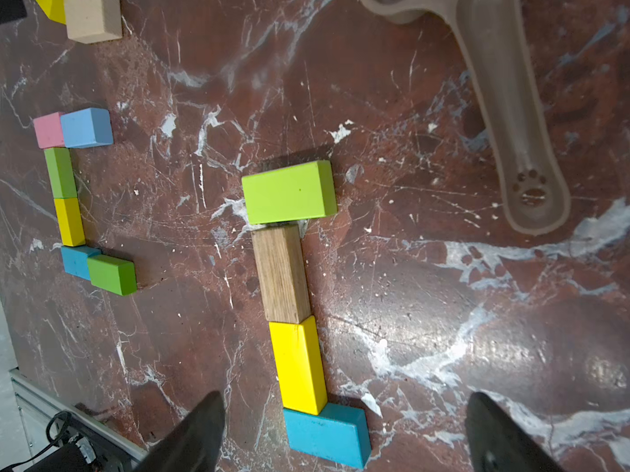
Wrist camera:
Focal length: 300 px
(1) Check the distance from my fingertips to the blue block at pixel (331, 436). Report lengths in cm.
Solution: 12.8 cm
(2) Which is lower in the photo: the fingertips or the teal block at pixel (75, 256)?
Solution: The fingertips
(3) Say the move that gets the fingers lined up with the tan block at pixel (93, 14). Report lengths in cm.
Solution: 20.3 cm to the left, then 12.6 cm up
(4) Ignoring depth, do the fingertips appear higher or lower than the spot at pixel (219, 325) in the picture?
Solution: Lower
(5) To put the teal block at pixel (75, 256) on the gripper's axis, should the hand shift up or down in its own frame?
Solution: Down
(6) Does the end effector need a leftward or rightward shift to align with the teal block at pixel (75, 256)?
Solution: Left
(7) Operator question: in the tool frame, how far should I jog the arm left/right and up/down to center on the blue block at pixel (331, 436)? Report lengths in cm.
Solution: 0.9 cm to the left, then 11.3 cm down
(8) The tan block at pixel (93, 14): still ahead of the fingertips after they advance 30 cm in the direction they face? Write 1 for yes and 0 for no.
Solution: 0
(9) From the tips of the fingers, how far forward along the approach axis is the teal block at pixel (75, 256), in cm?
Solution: 21.8 cm
